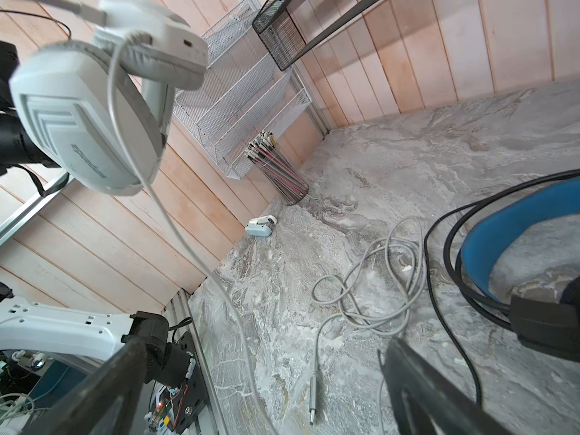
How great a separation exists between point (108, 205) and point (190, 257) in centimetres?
27.5

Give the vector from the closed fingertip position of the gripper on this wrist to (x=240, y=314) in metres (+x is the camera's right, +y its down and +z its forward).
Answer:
(-0.096, 0.143, 0.415)

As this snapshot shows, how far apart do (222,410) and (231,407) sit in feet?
0.068

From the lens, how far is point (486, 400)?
0.239 metres

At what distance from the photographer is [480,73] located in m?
0.520

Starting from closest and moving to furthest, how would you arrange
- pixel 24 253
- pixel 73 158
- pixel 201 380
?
pixel 73 158, pixel 201 380, pixel 24 253

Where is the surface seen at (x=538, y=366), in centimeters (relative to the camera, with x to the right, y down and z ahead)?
(21.0, 11.9, 23.7)

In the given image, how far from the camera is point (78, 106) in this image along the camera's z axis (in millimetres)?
153

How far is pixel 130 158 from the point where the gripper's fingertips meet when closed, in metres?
0.173

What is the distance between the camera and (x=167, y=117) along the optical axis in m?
0.233

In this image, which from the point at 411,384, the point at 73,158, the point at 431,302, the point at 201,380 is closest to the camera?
the point at 411,384

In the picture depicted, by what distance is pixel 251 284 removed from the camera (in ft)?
1.818

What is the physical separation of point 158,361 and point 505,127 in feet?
2.247

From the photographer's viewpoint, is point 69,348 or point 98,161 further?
point 69,348

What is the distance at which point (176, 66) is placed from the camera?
0.188m

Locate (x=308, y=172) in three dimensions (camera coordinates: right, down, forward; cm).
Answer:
(5.0, -13.2, 75.7)

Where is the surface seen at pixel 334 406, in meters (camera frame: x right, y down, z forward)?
(0.051, 0.209, 0.300)

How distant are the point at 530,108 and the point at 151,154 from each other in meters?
0.554

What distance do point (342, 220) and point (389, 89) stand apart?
387 millimetres

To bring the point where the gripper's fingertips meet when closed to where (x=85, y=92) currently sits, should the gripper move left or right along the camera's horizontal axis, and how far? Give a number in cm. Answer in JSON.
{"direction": "left", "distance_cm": 12.8}

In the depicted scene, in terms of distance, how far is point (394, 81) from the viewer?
641 millimetres

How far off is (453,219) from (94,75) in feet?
1.433

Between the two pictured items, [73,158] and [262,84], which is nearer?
[73,158]

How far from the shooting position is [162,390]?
0.493 metres

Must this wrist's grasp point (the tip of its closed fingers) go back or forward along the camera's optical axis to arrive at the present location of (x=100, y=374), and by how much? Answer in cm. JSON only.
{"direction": "back", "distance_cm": 2.8}

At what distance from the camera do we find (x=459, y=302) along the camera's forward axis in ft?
0.988

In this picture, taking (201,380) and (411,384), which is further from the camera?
(201,380)
